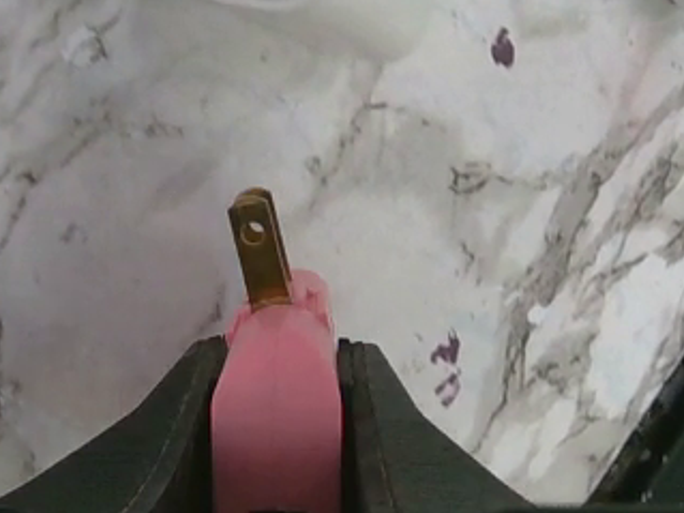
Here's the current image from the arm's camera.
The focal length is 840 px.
Find the depth of the spot at pixel (333,380).
[1] 107 millimetres [2] 50 millimetres [3] 229 millimetres
[1]
Find the depth of the spot at pixel (404,284).
[1] 103 millimetres [2] 211 millimetres
[2]
Find the depth of the spot at pixel (108,456).
[1] 273 millimetres [2] 132 millimetres [3] 92 millimetres [4] 190 millimetres
[3]
